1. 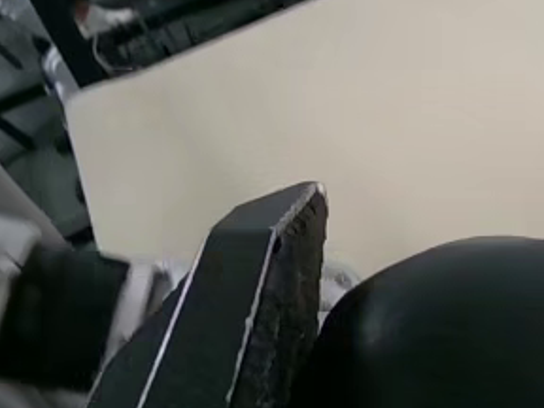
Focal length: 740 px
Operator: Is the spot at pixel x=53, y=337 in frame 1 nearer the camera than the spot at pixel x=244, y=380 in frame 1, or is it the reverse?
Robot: spot at pixel x=244, y=380 in frame 1
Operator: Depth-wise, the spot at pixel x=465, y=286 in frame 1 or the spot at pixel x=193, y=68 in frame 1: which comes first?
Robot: spot at pixel x=465, y=286 in frame 1
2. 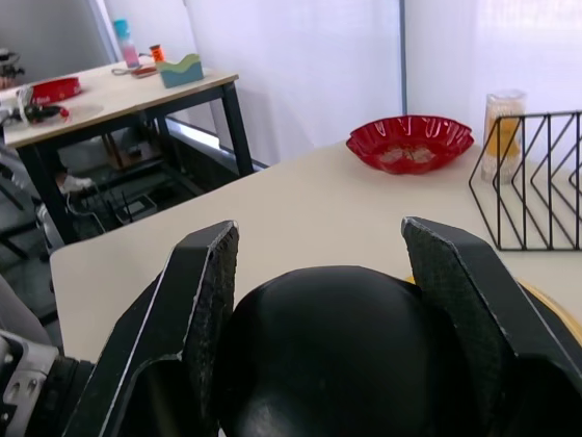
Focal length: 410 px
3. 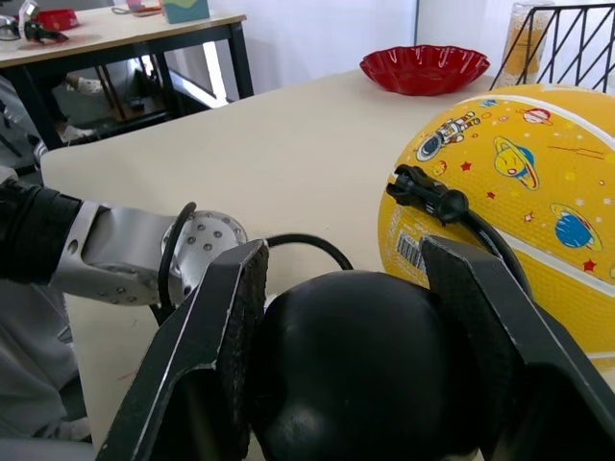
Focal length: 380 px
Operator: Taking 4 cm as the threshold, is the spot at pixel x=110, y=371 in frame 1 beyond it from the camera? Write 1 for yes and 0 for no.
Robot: 1
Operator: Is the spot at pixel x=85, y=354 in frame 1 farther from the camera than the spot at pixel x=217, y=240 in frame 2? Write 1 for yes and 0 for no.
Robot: 1
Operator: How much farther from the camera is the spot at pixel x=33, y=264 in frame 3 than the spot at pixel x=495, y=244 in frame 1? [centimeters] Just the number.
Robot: 13.2
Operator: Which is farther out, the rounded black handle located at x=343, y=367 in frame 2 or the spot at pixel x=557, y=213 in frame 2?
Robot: spot at pixel x=557, y=213 in frame 2
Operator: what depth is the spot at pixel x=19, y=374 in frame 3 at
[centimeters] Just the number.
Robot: 80.1
